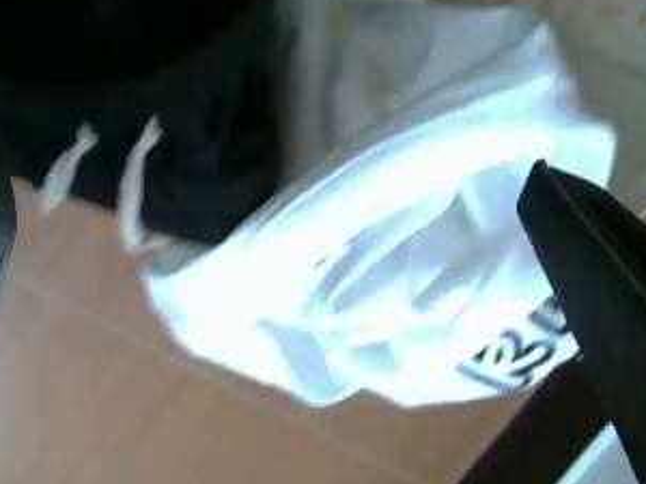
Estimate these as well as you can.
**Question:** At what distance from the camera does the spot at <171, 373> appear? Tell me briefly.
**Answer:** Estimated at 0.691 meters.

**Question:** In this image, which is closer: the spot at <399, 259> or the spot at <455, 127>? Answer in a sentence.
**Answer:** I'd say the spot at <455, 127>.

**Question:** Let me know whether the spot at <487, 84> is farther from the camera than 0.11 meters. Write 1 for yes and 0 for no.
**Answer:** 1

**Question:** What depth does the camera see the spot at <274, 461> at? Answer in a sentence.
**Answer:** That's 0.791 meters.

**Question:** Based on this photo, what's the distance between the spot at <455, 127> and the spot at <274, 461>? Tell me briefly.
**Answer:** Roughly 0.615 meters in a straight line.

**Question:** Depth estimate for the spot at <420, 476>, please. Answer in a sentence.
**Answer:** It's roughly 0.895 meters from the lens.

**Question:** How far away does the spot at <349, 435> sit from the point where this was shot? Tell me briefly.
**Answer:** About 0.821 meters from the camera.

